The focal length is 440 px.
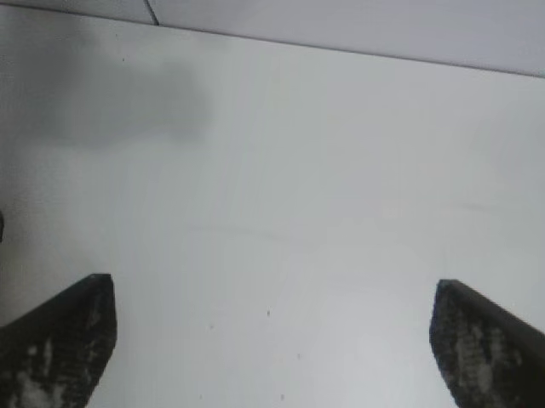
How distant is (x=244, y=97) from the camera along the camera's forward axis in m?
0.39

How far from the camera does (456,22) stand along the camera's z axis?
0.36 metres

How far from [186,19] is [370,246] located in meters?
0.26

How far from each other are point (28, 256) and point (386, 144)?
0.32m

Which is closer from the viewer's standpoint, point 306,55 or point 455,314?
point 455,314

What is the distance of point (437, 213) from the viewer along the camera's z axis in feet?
1.29

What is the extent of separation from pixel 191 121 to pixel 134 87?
0.06 m

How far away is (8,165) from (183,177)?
147 mm

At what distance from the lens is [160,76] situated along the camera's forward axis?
384mm

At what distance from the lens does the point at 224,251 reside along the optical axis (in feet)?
1.24

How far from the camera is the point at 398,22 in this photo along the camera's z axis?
1.191 ft

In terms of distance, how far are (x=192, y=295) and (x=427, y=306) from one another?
0.678ft

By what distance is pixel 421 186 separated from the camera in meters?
0.39

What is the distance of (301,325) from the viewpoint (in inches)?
15.01

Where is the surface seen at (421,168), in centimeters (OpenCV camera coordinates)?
(13.1, -2.3, 39.5)

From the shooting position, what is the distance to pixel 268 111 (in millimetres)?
388

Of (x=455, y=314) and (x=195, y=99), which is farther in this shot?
(x=195, y=99)

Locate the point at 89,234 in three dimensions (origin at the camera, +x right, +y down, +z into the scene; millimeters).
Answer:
(-157, 34, 373)

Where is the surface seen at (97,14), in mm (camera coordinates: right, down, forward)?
(-158, -161, 392)

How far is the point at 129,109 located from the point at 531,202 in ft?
1.21
